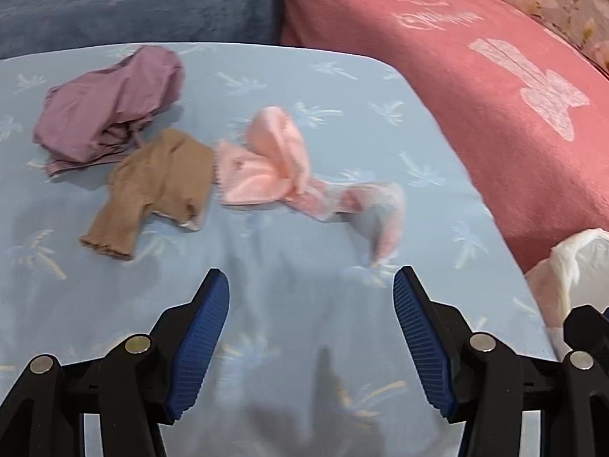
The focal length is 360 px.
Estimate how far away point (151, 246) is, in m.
0.221
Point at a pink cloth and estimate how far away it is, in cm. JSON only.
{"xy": [274, 166], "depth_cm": 26.3}
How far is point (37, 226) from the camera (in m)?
0.202
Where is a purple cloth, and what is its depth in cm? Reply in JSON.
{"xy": [88, 122], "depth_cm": 20.5}
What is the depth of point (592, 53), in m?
0.737
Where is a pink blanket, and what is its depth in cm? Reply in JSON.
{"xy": [562, 156], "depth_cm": 37.4}
